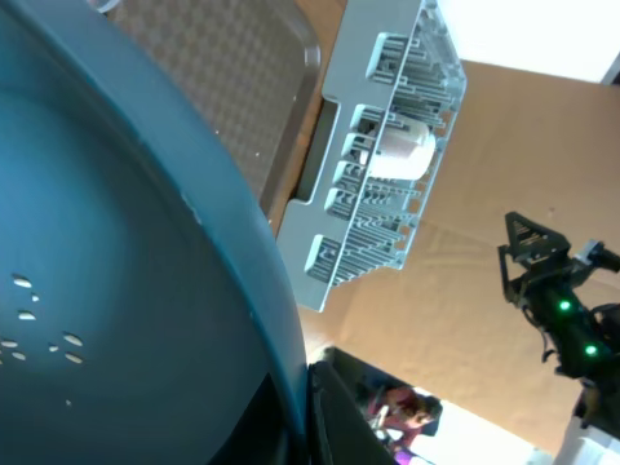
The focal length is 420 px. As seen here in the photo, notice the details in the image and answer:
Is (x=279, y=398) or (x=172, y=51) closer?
(x=279, y=398)

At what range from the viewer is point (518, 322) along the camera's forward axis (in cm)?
100.8

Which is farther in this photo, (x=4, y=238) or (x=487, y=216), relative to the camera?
(x=487, y=216)

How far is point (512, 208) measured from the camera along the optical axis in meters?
1.004

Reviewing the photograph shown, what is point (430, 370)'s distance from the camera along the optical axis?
1.096 metres

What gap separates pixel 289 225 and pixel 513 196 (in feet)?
2.098

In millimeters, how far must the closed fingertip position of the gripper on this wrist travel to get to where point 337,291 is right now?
921

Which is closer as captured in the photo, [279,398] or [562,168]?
[279,398]

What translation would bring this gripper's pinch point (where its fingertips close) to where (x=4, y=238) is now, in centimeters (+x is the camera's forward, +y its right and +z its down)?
(2.9, -8.9, -3.2)

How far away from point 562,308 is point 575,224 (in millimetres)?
519

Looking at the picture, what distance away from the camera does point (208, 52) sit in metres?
0.382

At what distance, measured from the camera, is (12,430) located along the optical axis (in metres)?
0.147

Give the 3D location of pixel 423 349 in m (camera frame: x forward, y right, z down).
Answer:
(1.101, 0.293, 0.305)

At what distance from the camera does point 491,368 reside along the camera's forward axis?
1035 mm

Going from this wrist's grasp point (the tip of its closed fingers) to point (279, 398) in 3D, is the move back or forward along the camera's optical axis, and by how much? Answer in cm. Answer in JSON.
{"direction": "back", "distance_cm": 2.3}

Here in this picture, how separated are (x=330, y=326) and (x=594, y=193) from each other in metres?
0.671

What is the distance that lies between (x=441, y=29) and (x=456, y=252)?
564 millimetres

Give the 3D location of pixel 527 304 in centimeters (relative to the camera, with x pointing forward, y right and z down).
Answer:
(57.2, 29.3, 9.7)

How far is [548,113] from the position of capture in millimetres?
969

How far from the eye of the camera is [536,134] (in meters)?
0.979

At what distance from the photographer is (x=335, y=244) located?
1.981 ft

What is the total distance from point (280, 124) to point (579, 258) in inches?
17.06

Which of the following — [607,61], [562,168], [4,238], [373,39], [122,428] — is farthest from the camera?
[562,168]

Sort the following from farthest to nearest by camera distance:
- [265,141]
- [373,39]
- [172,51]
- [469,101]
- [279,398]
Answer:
[469,101] > [373,39] > [265,141] > [172,51] > [279,398]

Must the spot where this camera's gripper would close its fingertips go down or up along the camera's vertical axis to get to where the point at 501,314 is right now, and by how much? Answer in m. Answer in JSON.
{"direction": "down", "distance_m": 0.164}

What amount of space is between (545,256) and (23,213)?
58.2cm

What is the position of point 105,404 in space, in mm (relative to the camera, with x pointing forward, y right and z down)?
(145, -72, 61)
